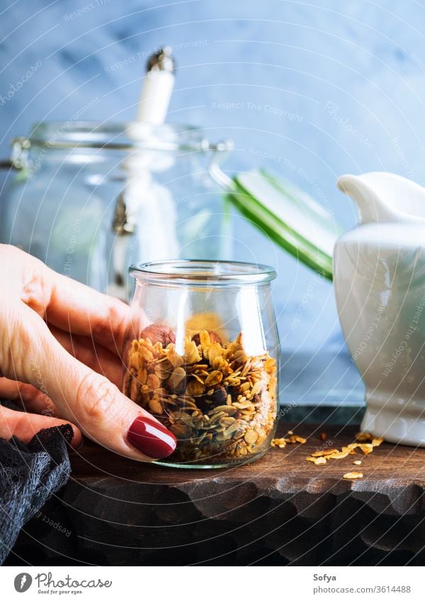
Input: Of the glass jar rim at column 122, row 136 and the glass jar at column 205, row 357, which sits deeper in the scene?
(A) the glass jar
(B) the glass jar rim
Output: (B)
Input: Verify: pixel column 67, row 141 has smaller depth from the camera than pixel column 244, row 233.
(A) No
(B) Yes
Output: (B)
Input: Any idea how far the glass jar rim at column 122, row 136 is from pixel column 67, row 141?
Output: 1.1 in
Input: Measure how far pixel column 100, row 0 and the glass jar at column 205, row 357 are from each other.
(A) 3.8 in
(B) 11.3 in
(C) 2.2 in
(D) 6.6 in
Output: (B)
